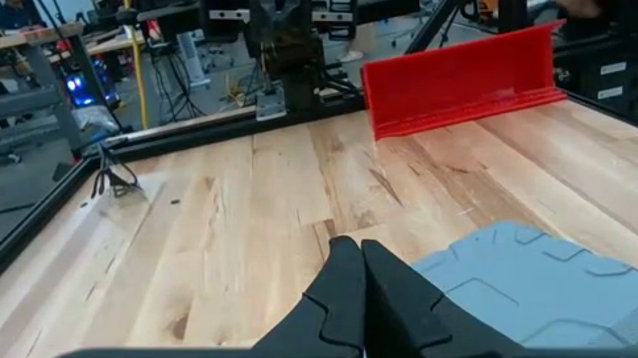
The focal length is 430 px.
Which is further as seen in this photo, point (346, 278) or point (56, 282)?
point (56, 282)

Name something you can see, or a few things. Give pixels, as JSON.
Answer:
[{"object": "case", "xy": [549, 290]}]

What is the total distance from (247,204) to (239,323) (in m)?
0.194

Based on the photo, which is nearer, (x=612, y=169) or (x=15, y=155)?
(x=612, y=169)

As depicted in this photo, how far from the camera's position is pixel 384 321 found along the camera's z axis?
0.262 ft

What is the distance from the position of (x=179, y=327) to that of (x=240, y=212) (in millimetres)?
172

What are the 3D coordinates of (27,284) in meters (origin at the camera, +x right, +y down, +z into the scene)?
(-0.301, 0.109, 0.440)

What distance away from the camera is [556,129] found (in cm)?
51.6

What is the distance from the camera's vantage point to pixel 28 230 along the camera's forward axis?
1.754 feet

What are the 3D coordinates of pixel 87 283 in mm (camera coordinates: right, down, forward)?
(-227, 103, 420)

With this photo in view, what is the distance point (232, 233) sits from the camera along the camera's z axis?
1.476 feet

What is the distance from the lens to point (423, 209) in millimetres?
417

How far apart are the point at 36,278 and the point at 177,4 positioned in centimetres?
79.5

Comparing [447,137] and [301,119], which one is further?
[301,119]

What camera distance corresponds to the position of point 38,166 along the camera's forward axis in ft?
11.765

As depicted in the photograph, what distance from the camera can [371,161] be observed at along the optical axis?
54.0 centimetres

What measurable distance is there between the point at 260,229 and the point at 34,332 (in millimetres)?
215

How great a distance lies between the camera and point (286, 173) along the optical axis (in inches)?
21.93
